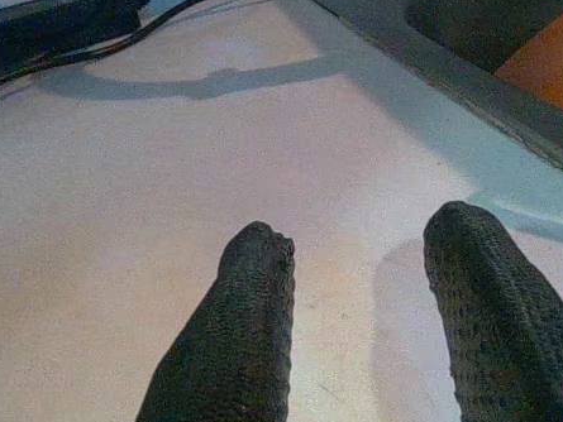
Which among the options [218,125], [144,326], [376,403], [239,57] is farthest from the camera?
[239,57]

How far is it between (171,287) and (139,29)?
0.295 meters

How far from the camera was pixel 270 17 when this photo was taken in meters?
0.381

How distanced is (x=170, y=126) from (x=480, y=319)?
0.702 ft

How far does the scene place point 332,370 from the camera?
0.134m

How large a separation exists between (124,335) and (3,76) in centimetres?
27.3

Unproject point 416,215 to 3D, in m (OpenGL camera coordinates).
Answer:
(0.047, -0.002, -0.173)

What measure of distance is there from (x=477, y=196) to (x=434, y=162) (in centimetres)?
2.7

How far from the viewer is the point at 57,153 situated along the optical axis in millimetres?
259

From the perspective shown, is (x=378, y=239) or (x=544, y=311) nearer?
(x=544, y=311)

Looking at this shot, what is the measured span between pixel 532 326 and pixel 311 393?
7.9cm

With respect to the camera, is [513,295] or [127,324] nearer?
[513,295]

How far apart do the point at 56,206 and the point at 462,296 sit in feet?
0.613

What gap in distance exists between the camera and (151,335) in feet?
0.501

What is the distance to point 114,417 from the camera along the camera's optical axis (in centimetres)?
13.4

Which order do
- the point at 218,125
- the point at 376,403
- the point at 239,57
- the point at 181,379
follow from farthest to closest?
the point at 239,57 > the point at 218,125 > the point at 376,403 > the point at 181,379

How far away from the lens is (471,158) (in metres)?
0.193

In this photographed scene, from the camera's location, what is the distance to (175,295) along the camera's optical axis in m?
0.164

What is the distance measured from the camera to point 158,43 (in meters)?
0.372

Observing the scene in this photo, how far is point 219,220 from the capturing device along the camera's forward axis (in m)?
0.190

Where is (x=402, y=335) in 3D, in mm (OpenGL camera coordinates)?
(33, -34, -137)

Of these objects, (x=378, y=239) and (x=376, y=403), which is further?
(x=378, y=239)

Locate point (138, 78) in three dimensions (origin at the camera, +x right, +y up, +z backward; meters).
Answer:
(-0.088, 0.082, -0.322)
